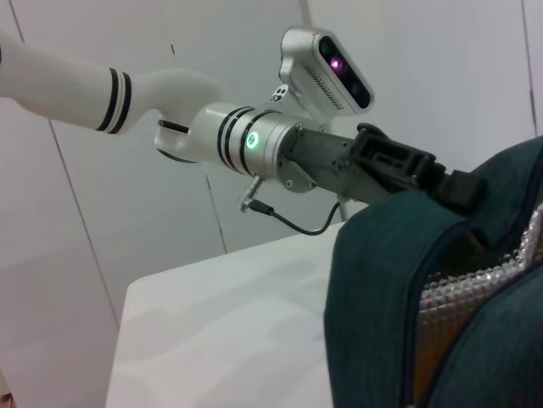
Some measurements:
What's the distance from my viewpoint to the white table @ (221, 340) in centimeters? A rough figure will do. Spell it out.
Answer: fifty-three centimetres
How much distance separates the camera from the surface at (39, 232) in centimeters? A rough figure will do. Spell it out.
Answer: one hundred fifty-one centimetres
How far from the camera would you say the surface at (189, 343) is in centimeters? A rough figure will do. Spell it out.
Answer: fifty-three centimetres
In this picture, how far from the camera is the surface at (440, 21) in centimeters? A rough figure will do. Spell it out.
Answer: eighty centimetres
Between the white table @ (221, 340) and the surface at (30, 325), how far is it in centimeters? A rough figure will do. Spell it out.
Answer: one hundred twenty-seven centimetres
